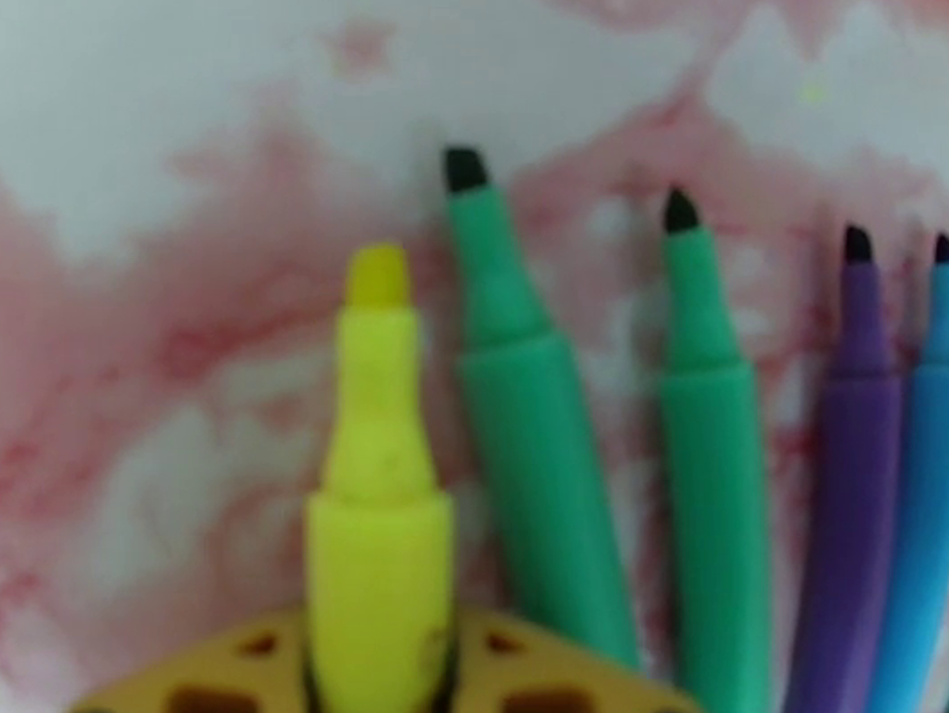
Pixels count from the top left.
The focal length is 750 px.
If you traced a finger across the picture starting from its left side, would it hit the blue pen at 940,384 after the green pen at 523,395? yes
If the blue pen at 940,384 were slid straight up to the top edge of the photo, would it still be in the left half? no
